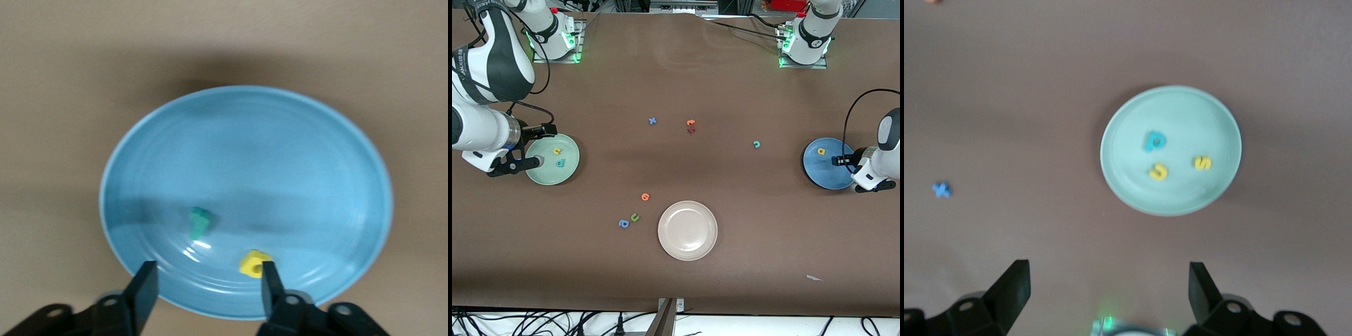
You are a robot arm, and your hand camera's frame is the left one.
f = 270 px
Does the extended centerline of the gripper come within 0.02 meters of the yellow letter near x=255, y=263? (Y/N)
N
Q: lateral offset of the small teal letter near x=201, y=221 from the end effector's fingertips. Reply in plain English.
Lining my fingers up with the small teal letter near x=201, y=221 takes a sideways move of 0.009 meters to the left.
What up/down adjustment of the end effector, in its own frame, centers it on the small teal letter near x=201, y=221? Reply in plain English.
To line the gripper up with the small teal letter near x=201, y=221 in its own frame, it must move 0.020 meters up.
